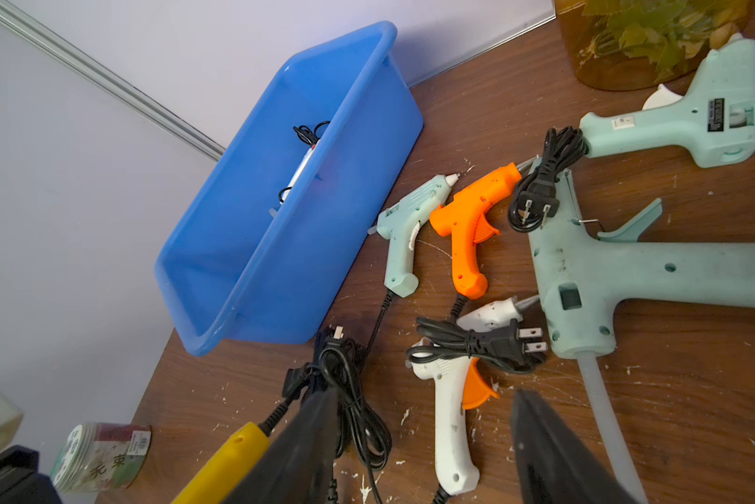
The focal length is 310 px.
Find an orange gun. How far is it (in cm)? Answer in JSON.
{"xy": [457, 219], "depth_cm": 31.7}
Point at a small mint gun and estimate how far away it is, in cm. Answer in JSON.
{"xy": [401, 221], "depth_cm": 36.6}
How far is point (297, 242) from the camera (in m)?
0.338
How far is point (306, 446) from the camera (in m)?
0.069
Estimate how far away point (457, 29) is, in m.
0.452
